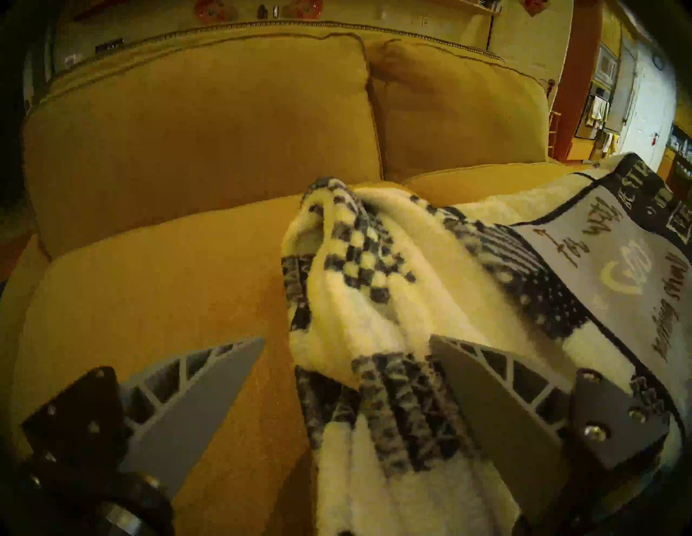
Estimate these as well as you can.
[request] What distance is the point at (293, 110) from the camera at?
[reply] 39cm from the camera.
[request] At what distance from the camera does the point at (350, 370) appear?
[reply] It's about 13cm away.
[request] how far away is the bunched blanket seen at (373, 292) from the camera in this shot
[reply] It's 14cm away.
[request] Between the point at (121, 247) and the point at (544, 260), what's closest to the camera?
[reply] It looks like the point at (544, 260) is nearer.
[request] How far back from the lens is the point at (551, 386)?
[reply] The point at (551, 386) sits about 6cm away.
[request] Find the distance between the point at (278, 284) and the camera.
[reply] That's 23cm.
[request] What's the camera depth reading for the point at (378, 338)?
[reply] The depth is 13cm.
